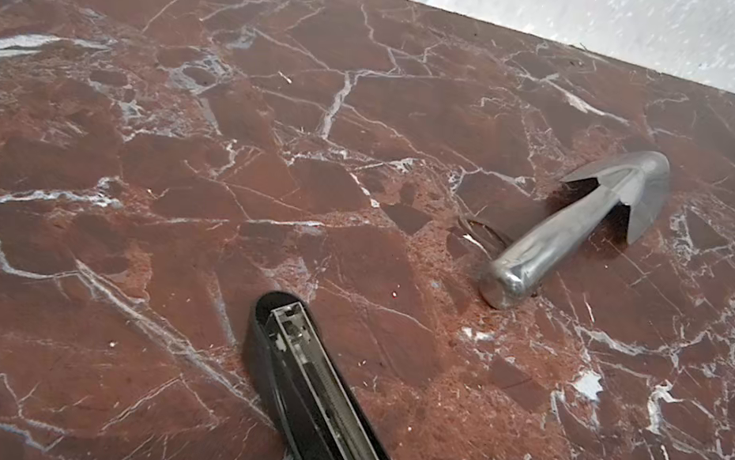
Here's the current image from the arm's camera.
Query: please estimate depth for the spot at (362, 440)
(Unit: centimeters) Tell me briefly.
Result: About 18.8 cm from the camera.
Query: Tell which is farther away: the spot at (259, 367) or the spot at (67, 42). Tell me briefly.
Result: The spot at (67, 42), it's more distant.
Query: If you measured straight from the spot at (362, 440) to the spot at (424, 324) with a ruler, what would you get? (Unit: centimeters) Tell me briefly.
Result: Just about 9.5 cm.
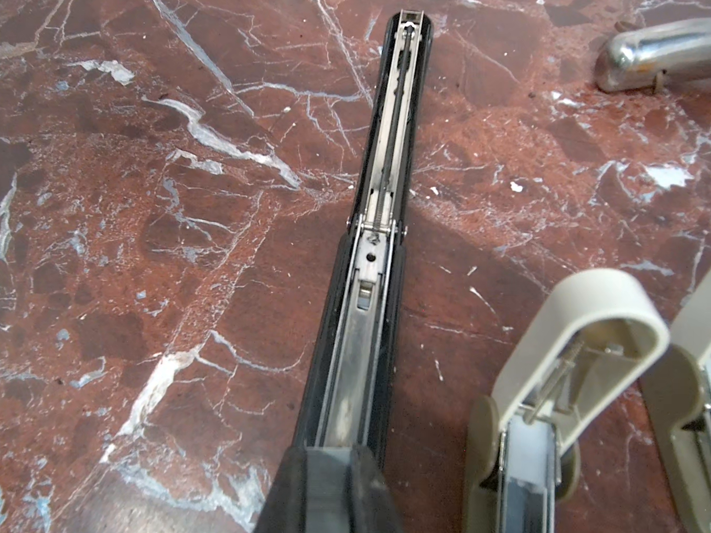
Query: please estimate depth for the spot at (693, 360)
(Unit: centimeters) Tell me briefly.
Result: About 13.4 cm from the camera.
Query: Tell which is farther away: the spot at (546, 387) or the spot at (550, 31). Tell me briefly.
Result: The spot at (550, 31), it's more distant.
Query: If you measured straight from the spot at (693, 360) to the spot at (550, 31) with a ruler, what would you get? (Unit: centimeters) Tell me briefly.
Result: Just about 21.1 cm.
